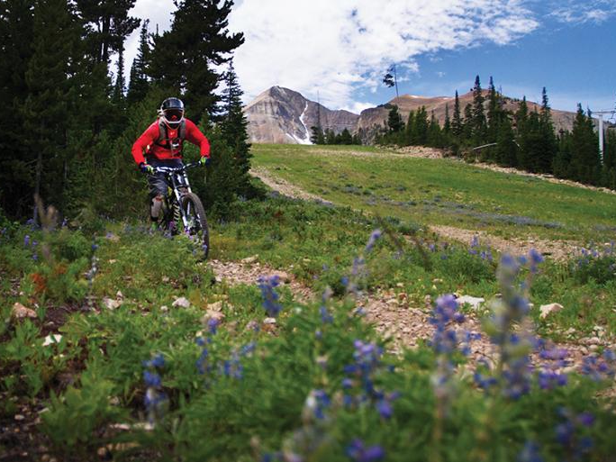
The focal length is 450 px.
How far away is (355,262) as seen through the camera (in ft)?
9.00

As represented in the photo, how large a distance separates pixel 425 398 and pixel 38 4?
18.3m

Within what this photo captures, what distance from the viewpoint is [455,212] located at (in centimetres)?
2567

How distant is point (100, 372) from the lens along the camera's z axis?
2.78 metres

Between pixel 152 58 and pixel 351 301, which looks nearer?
pixel 351 301

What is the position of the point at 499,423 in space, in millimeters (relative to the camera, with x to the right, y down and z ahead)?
(646, 652, 1553)

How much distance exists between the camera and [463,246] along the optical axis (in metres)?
10.4

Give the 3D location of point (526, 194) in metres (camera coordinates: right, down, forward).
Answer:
(17.93, -3.03, 37.84)

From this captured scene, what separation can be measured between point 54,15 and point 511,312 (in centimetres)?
1818

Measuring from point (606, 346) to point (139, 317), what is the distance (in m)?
4.46

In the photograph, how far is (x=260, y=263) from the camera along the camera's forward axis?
8228 mm

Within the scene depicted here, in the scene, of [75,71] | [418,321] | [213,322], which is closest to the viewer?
[213,322]

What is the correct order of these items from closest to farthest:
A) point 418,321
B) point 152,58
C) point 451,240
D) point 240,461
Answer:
1. point 240,461
2. point 418,321
3. point 451,240
4. point 152,58

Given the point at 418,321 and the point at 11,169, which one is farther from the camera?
the point at 11,169

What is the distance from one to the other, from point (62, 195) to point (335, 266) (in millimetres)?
12230

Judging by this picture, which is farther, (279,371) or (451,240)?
(451,240)

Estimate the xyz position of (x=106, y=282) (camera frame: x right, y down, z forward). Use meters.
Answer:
(-2.56, 0.65, 5.70)

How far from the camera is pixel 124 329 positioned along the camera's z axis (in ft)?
11.0

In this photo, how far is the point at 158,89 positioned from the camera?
15.8 metres

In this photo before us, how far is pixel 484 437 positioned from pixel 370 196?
32927mm

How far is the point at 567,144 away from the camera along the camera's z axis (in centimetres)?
7505

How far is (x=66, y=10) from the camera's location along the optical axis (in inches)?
635

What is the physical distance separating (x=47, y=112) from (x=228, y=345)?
14.6 meters
